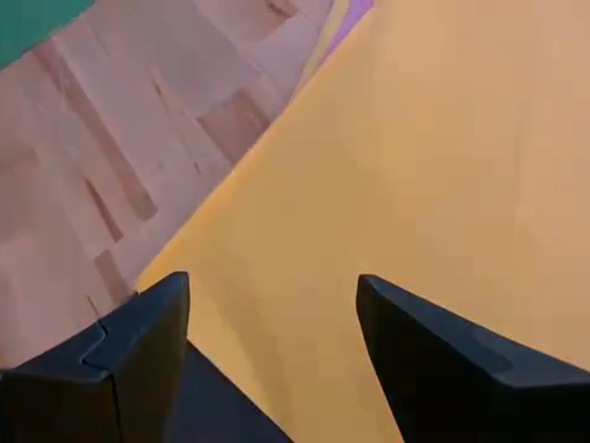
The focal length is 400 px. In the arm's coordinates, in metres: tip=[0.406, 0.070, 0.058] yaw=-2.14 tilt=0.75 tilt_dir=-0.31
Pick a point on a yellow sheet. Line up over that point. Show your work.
Yellow sheet: pixel (460, 160)
Spot straight below the gripper: (300, 320)
Error right in the image ≈ 0.075 m
Error up in the image ≈ 0.068 m
Image right, in the arm's axes = (cos(yaw), sin(yaw)) = (cos(-2.14), sin(-2.14)) = (-0.539, -0.842)
Image up, in the arm's axes = (-sin(yaw), cos(yaw)) = (0.842, -0.539)
Move = error right × image right + error up × image up = 0.075 × (-0.539, -0.842) + 0.068 × (0.842, -0.539) = (0.017, -0.100) m
Target = tip + move = (0.406, 0.070) + (0.017, -0.100) = (0.423, -0.030) m
Length of the move = √(0.017² + (-0.100)²) = 0.101 m
Lined up before moving (within 0.02 m)? 0.101 ≥ 0.02, so no
